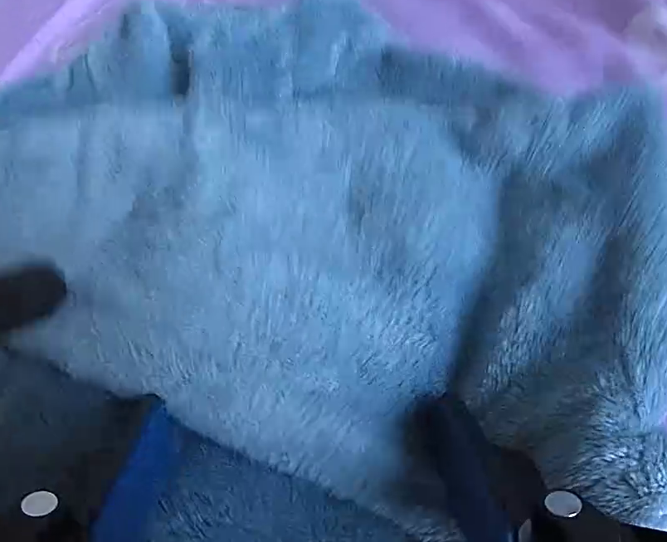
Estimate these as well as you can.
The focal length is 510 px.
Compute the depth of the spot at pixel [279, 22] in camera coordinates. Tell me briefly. The camera is separated from the spot at pixel [279, 22] by 22.0 centimeters.
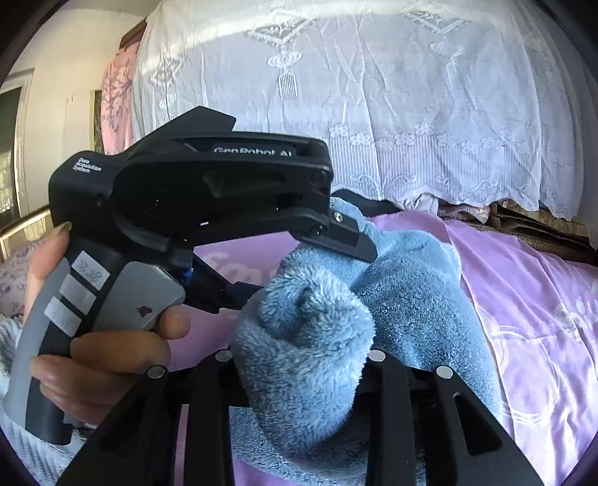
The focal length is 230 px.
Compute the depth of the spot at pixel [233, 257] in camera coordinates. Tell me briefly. The camera is separated from the spot at pixel [233, 257] by 33.5 centimeters.
